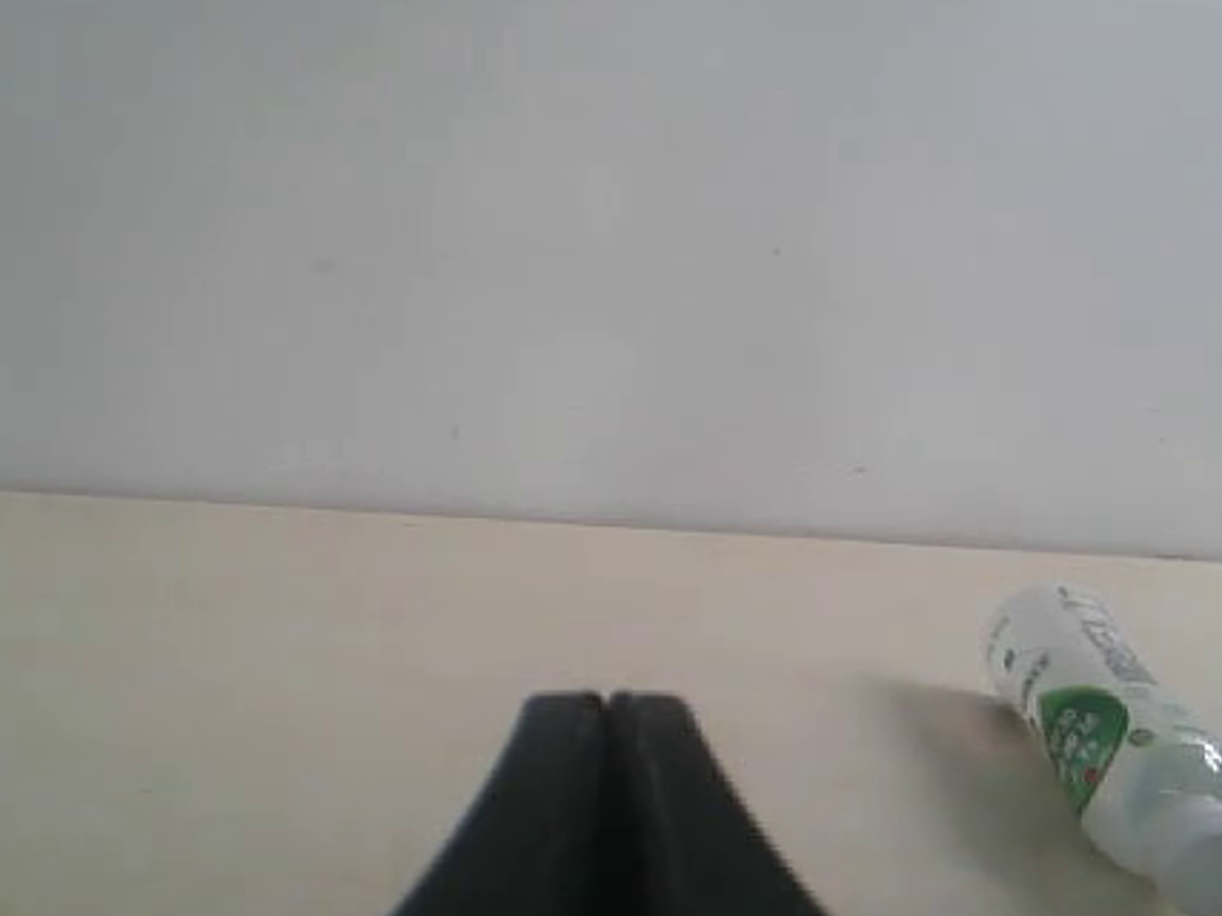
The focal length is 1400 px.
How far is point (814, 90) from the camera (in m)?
0.700
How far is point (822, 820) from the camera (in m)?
0.553
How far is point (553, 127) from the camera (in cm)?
67.5
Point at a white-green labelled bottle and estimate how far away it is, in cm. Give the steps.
Pixel: (1154, 785)
Edge pixels: (1069, 800), (1182, 707)
Size in pixels = √((1182 − 1069)² + (800 − 707)²) = 146 px
Physical size ≈ 5.8 cm
Distance = focal length × physical size / size in pixels = 1400 × 5.8 / 146 = 55.6 cm
